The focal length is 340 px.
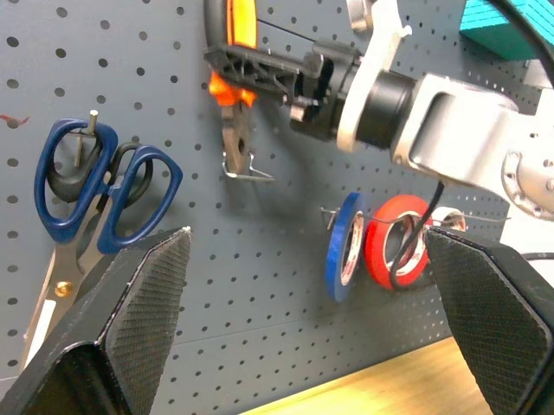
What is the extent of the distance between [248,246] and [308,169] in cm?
9.8

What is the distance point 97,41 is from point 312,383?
1.415 ft

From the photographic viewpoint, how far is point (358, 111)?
0.205 m

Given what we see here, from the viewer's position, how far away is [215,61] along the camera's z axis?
21.8 cm

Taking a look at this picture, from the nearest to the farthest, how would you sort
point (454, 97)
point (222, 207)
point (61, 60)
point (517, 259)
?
point (517, 259), point (454, 97), point (61, 60), point (222, 207)

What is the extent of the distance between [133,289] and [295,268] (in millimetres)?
314

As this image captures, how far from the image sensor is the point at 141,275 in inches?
2.85

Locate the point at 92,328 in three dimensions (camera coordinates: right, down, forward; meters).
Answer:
(-0.032, 0.021, 0.060)

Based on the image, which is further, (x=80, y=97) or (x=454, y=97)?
(x=80, y=97)

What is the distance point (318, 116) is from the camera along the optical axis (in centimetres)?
21.8

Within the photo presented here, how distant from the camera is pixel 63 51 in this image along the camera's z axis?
0.224 metres

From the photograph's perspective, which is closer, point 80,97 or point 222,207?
point 80,97

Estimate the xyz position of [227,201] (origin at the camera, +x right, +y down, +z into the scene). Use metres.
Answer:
(-0.043, -0.008, 0.309)

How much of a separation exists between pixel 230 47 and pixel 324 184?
7.39 inches

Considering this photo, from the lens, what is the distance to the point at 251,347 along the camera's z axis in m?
0.379

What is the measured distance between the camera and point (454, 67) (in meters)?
0.449

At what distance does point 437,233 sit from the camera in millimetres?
101
